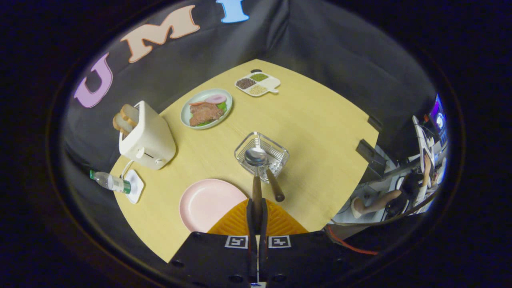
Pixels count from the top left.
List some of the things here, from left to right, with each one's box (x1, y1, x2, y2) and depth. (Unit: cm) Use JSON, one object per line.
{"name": "pink plate", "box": [179, 179, 247, 232], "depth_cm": 28.8}
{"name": "white divided dish", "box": [181, 88, 233, 130], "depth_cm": 41.4}
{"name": "cooked meat", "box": [190, 103, 224, 126], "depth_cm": 37.7}
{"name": "white divided dish", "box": [235, 72, 281, 97], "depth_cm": 46.7}

